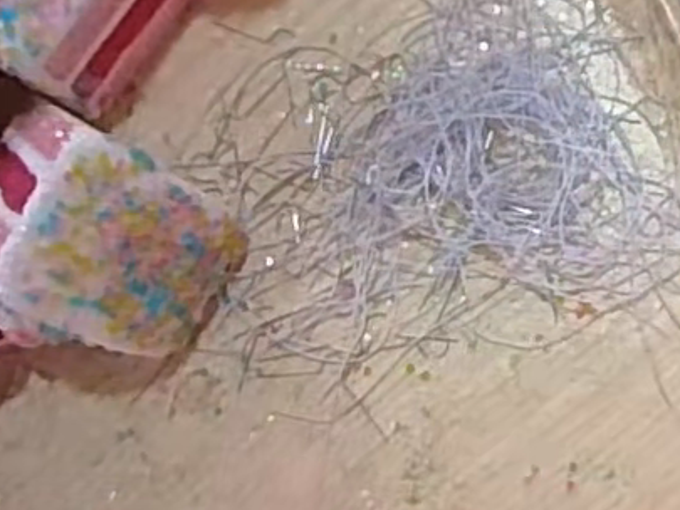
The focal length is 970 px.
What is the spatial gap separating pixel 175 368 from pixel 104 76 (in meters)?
0.091

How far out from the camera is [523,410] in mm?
287

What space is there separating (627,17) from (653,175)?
5.0 cm

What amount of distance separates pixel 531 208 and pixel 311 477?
0.349ft

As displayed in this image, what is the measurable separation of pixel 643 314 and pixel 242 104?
0.466 ft

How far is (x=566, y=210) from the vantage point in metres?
0.288

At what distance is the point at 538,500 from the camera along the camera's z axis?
282 millimetres

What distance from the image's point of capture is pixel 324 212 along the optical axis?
0.307 metres

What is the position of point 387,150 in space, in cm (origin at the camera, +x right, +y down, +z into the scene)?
(1.6, -3.2, 30.1)

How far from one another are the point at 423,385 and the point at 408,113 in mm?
83

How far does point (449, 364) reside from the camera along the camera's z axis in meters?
0.293

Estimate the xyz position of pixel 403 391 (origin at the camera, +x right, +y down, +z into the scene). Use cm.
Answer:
(2.1, 4.2, 29.5)

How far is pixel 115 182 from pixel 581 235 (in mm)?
133

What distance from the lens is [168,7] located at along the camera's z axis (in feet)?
1.025

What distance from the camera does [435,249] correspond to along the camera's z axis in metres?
0.297

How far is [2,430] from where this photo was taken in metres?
0.324

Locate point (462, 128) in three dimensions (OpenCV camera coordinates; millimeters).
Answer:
(38, -38, 292)

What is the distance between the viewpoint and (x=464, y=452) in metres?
0.290
